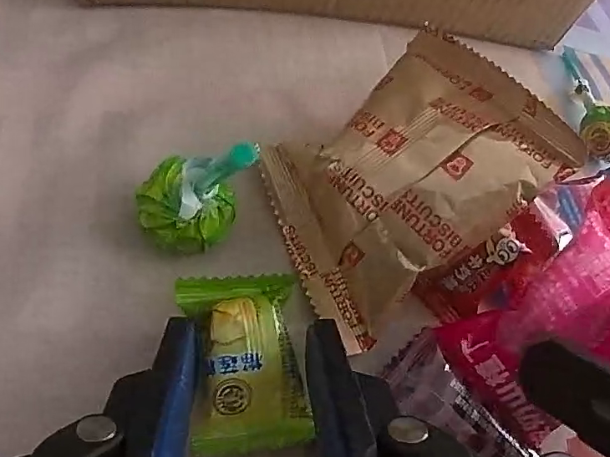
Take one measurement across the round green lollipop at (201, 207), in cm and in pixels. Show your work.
Physical size ~ 2.3 cm
Endpoints: (192, 157), (209, 246)
Size in pixels = sqrt((209 - 192)**2 + (246 - 157)**2) = 91 px
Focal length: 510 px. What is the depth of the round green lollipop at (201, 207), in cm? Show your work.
Distance from the camera = focal length * physical size / size in pixels = 510 * 2.3 / 91 = 12.9 cm
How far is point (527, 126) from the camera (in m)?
0.116
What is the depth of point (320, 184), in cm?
13.0
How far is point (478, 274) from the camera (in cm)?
12.9
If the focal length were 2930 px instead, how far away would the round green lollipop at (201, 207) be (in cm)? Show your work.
Distance from the camera = focal length * physical size / size in pixels = 2930 * 2.3 / 91 = 74.1 cm
